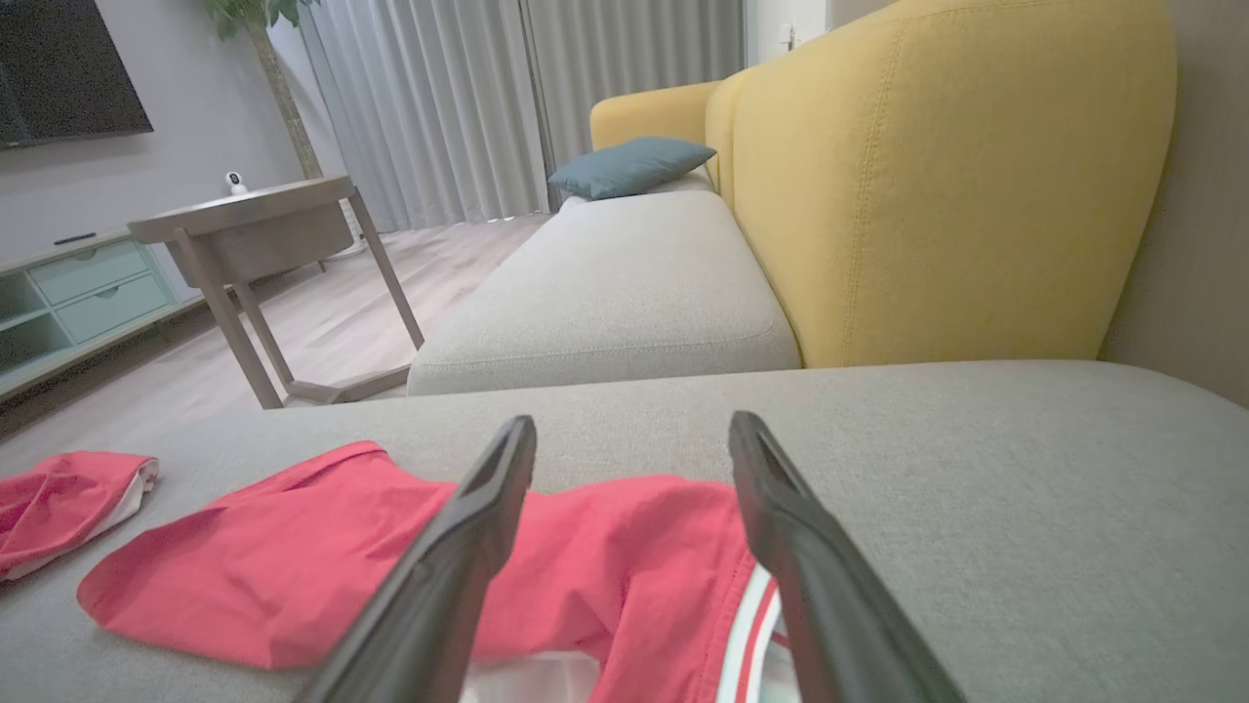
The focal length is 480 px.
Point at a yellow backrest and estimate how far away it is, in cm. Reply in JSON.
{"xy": [943, 159], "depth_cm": 43.3}
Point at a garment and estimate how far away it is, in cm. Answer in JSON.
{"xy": [630, 579], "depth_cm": 18.5}
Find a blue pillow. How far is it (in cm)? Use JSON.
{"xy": [618, 172], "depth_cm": 160.0}
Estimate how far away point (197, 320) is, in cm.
240.6
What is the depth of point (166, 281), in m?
2.01
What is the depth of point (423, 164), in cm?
366.5
